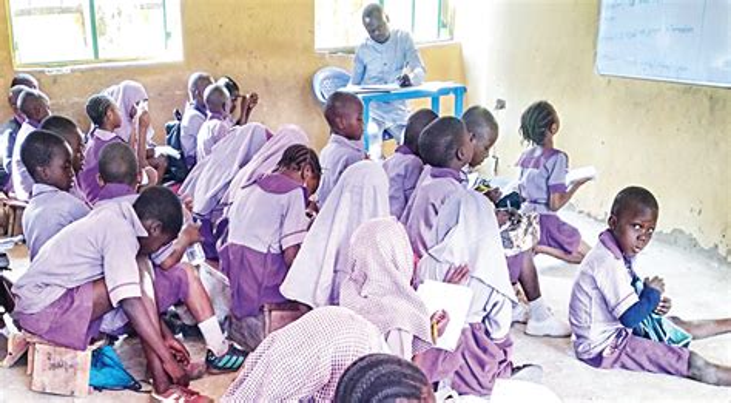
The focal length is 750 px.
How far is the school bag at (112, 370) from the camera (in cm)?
278.7
